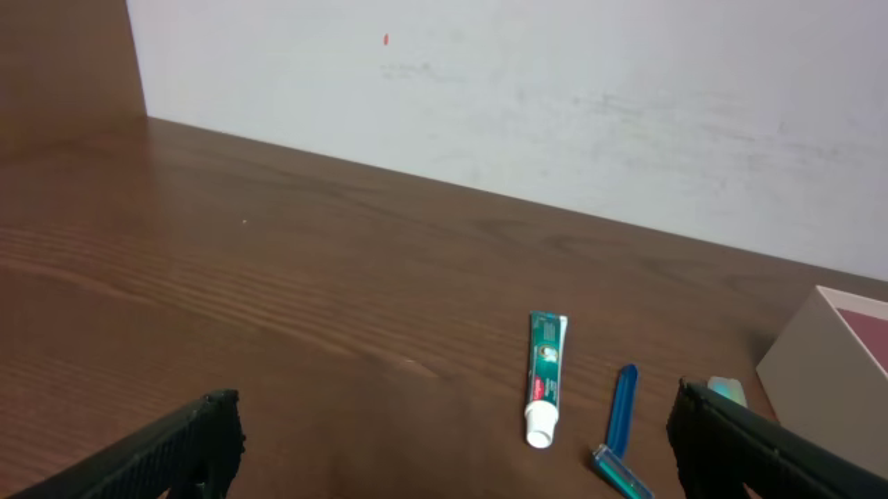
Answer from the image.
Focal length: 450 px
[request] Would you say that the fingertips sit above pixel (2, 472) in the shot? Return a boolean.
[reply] True
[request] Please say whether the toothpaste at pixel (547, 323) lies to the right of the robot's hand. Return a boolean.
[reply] True
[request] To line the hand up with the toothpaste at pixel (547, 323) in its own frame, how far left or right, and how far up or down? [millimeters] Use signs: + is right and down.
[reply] 82, 145
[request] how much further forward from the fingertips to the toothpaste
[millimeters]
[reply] 237
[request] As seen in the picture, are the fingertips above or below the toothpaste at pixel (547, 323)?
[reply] Below
